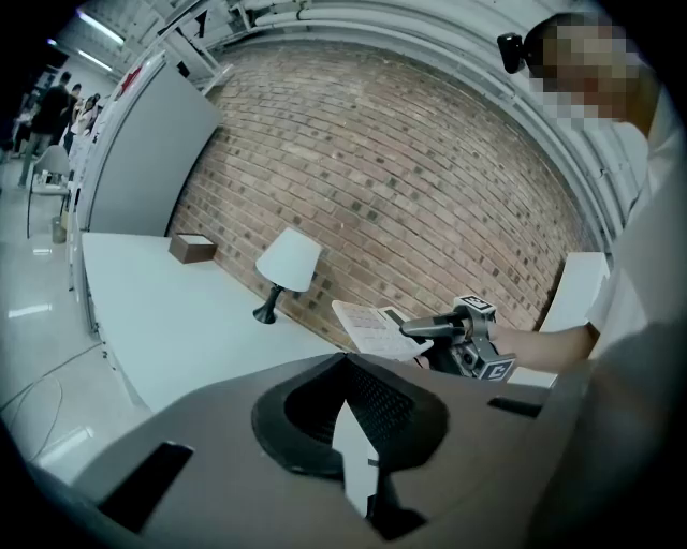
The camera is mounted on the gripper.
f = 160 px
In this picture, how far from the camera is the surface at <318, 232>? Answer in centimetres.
67.8 cm
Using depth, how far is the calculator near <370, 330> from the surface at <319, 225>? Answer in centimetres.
56.3 cm
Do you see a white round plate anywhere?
No
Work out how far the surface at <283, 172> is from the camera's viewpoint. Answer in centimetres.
66.5 cm
